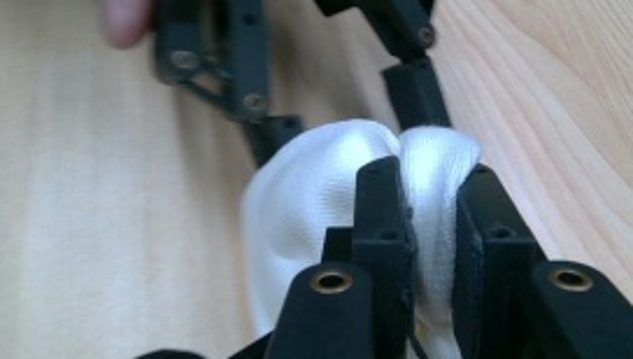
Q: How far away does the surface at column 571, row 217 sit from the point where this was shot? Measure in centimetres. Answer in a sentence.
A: In this image, the depth of the surface at column 571, row 217 is roughly 19.2 centimetres.
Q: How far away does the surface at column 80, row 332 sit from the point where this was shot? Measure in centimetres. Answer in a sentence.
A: In this image, the depth of the surface at column 80, row 332 is roughly 16.0 centimetres.
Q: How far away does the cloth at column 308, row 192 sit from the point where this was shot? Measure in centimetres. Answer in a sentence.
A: In this image, the depth of the cloth at column 308, row 192 is roughly 10.7 centimetres.
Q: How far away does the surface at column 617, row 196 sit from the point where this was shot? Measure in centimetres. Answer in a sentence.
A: In this image, the depth of the surface at column 617, row 196 is roughly 19.9 centimetres.
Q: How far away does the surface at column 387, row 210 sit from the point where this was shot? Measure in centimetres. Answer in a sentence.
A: In this image, the depth of the surface at column 387, row 210 is roughly 8.3 centimetres.
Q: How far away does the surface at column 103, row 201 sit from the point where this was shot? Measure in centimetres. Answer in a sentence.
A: In this image, the depth of the surface at column 103, row 201 is roughly 18.2 centimetres.
